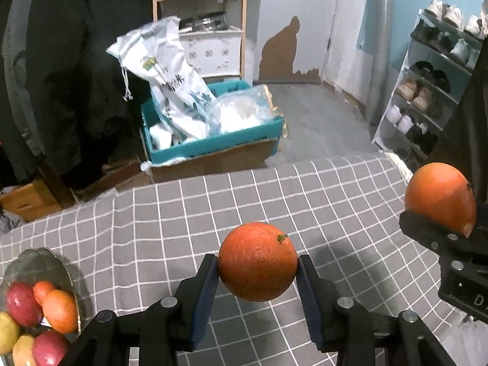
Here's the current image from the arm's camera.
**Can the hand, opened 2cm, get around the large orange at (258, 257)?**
No.

